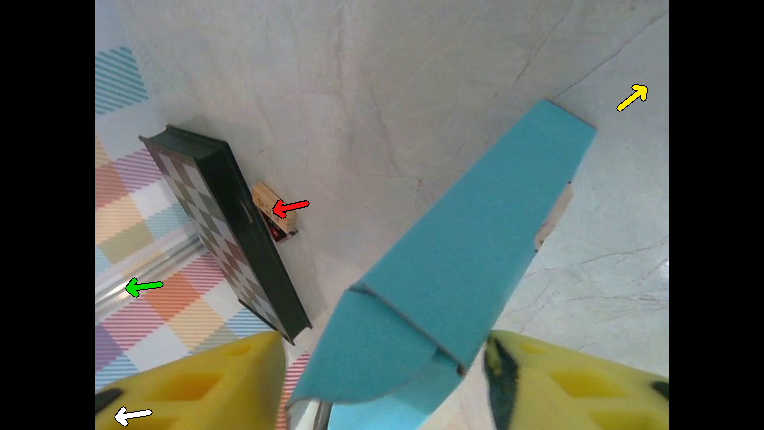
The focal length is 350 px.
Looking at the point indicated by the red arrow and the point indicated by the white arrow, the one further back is the point indicated by the red arrow.
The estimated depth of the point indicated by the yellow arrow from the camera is 5.2 inches.
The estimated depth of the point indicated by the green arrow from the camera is 30.4 inches.
